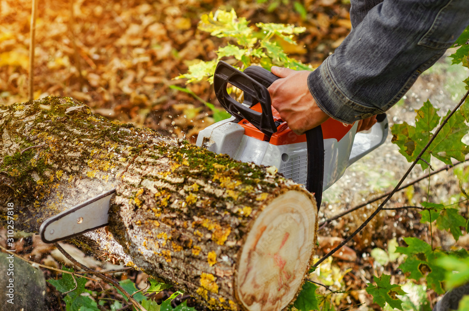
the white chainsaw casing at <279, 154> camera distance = 0.742 metres
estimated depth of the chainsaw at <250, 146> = 0.769 metres
